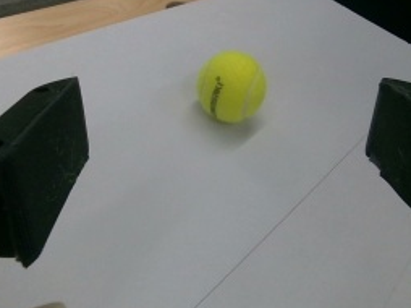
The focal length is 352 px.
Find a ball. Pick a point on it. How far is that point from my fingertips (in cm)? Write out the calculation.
Where the fingertips would meet: at (221, 113), depth ≈ 10.8 cm
Ball: at (232, 85), depth ≈ 30.8 cm
Ahead = object depth - fingertip depth = 30.8 - 10.8 = 20.0 cm
Right of the fingertips ≈ 1.9 cm
Down from the fingertips ≈ -3.3 cm
Distance = √(ahead² + right² + down²) = √(20.0² + 1.9² + (-3.3)²) = 20.4 cm
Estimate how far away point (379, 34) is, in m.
0.568
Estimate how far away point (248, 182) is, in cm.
30.4
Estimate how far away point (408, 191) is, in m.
0.087
